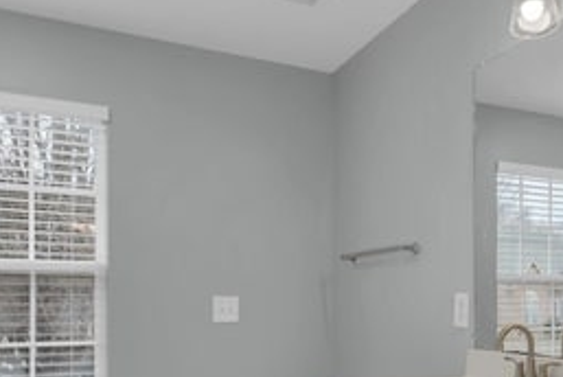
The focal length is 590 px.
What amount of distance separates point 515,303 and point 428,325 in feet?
1.73

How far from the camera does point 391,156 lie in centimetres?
280

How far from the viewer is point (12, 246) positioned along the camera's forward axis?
2.90m

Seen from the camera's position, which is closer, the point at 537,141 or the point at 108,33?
the point at 537,141

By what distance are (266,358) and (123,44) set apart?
1704mm

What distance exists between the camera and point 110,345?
2911 millimetres

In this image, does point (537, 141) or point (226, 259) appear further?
point (226, 259)

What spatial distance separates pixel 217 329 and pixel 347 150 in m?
1.18

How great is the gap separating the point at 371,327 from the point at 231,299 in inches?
30.1

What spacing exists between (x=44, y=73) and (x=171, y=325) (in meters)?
1.29

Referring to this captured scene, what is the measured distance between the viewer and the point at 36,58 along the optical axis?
308 cm

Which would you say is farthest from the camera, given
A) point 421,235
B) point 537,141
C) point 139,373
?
point 139,373

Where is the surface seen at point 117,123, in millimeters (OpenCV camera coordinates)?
(-751, -271, 3124)

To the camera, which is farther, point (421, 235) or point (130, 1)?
point (130, 1)

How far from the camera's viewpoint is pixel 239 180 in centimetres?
327

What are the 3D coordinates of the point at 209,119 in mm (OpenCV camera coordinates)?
(-339, -320, 3278)

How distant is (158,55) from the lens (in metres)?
3.26

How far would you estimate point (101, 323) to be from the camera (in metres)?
2.93

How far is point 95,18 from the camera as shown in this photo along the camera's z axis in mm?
3099

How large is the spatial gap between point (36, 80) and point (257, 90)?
1.03m

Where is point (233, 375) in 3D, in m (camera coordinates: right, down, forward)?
(-0.24, 0.99, 3.06)

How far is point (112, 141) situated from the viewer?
3.10 meters

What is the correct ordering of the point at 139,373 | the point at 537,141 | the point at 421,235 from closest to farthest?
the point at 537,141 < the point at 421,235 < the point at 139,373
